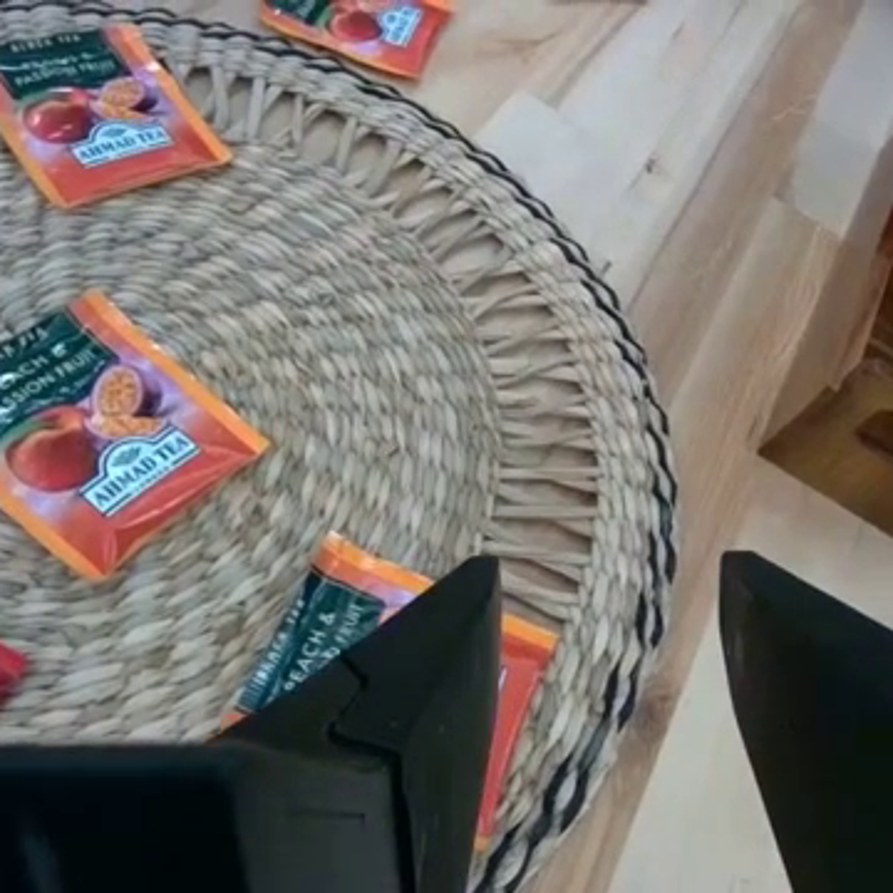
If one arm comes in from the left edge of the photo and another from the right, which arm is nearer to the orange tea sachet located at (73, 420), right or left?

left

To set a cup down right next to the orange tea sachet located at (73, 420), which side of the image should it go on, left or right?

left

